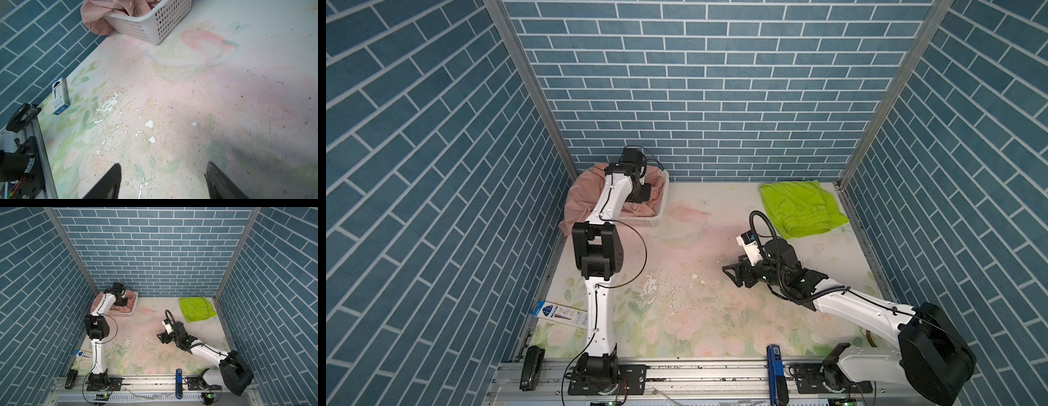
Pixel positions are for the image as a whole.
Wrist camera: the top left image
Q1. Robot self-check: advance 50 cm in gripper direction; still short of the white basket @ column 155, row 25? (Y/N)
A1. N

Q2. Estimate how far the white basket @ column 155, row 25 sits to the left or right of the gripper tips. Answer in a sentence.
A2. The sideways correction needed to align the end effector with the white basket @ column 155, row 25 is 1.4 cm left.

